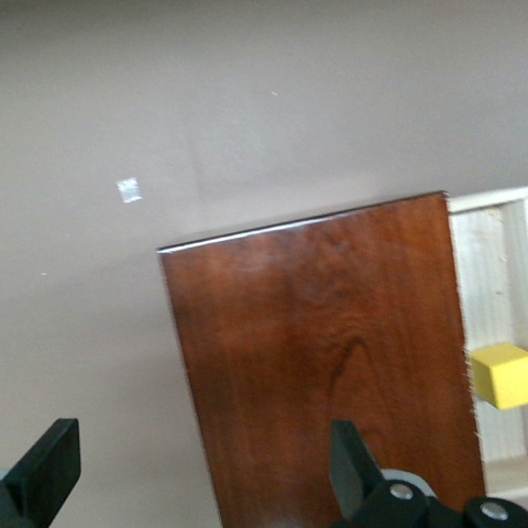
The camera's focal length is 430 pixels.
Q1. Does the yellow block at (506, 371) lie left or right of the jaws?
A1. right

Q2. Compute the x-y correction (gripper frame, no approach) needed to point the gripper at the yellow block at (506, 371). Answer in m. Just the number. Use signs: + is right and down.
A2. 0.290, 0.066

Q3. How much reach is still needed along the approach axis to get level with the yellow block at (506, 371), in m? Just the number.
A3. 0.264

